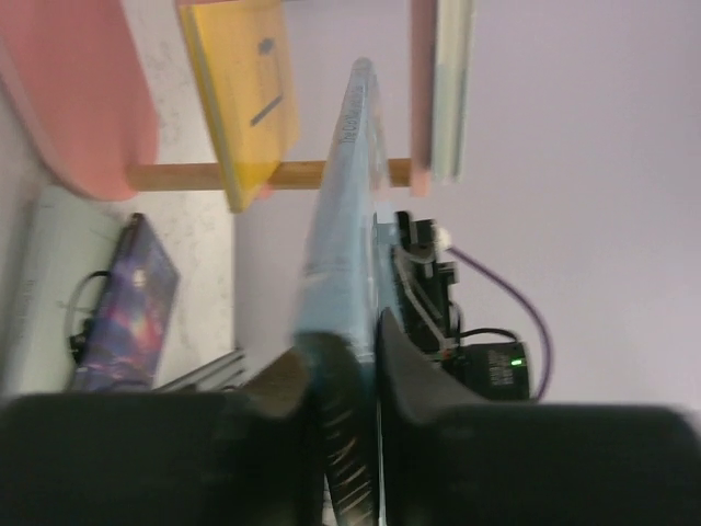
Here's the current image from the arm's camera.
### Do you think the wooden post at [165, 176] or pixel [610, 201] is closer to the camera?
wooden post at [165, 176]

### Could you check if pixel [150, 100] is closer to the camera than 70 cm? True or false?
True.

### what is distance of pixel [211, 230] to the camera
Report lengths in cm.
75.0

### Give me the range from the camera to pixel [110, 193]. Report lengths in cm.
45.1

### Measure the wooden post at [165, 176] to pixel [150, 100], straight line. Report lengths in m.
0.123

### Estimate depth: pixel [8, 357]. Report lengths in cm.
34.0

